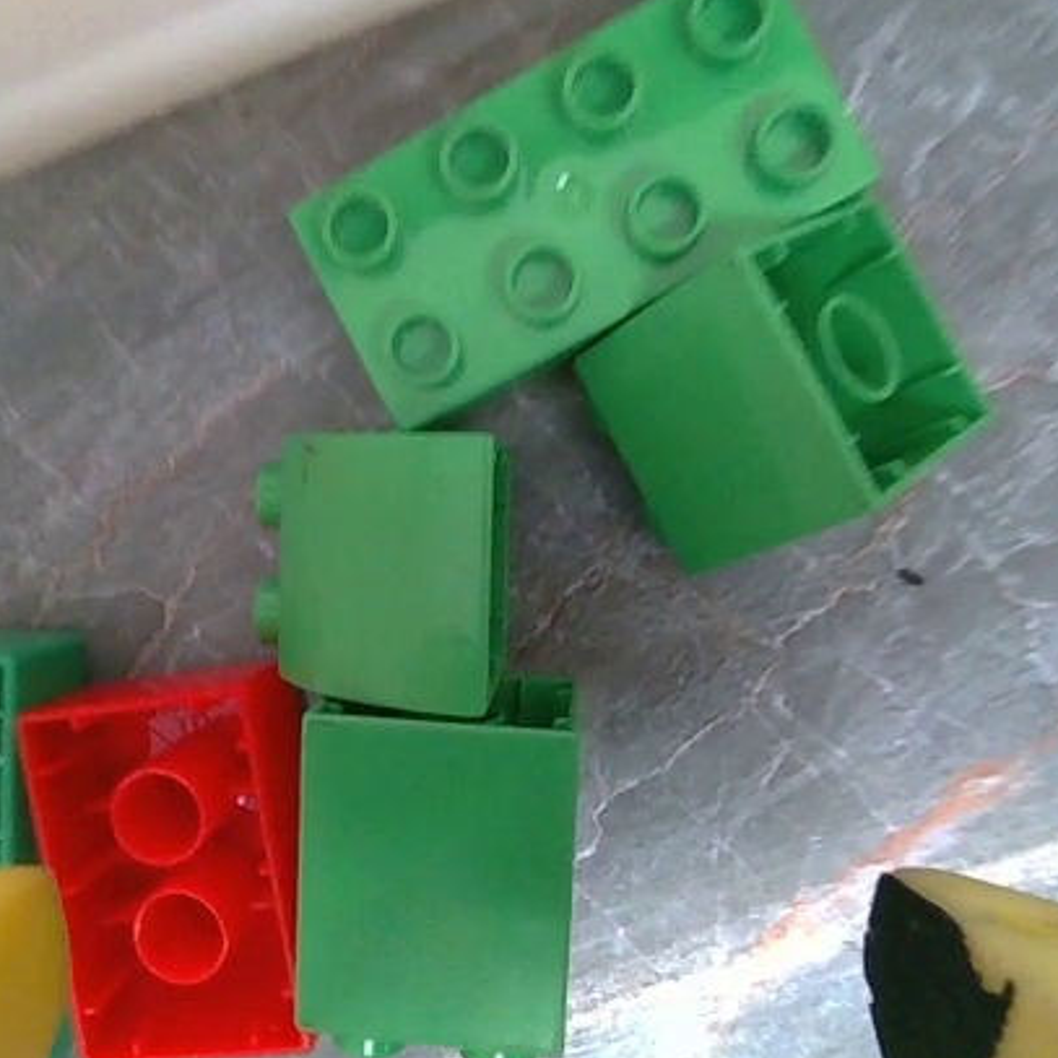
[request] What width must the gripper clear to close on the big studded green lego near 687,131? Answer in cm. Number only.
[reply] 3.1
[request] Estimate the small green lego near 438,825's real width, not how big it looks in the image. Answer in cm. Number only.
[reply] 3.1
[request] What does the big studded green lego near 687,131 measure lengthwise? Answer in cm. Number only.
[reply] 6.3
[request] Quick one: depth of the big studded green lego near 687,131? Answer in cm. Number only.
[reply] 11.9
